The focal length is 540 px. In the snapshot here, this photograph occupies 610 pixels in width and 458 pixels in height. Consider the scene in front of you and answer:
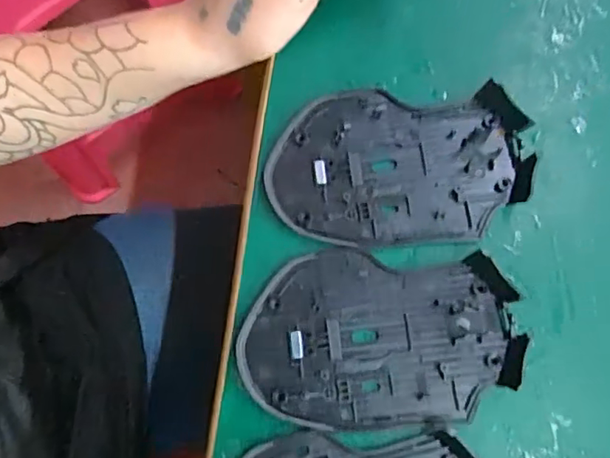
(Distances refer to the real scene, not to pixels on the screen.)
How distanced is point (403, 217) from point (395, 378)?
7.0 cm

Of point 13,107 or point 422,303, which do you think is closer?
point 422,303

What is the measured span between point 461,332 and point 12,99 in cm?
25.7

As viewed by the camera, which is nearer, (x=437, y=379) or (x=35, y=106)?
(x=437, y=379)

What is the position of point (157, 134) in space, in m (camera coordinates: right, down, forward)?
(-0.239, -0.154, 0.879)

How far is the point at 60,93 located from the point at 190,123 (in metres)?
0.586

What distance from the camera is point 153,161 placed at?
2.950ft

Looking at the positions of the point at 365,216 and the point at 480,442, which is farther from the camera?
the point at 365,216

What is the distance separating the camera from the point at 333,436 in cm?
22.4

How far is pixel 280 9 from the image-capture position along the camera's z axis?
9.47 inches

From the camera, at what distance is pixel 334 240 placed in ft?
0.796

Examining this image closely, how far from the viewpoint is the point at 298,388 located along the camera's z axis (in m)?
0.228

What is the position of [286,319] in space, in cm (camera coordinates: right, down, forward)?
(-0.8, 3.9, 23.5)

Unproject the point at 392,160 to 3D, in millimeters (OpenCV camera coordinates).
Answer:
(40, -32, 251)

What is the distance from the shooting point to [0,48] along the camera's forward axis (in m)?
0.288

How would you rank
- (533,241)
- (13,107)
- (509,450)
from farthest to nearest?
(13,107) → (533,241) → (509,450)

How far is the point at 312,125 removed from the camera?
0.836 feet

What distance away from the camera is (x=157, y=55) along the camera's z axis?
10.69 inches

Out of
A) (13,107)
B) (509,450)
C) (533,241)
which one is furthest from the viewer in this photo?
(13,107)

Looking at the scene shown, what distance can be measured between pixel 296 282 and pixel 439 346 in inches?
2.64

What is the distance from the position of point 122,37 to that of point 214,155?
620 mm

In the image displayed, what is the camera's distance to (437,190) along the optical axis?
0.247m

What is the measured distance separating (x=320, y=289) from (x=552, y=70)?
0.153 metres
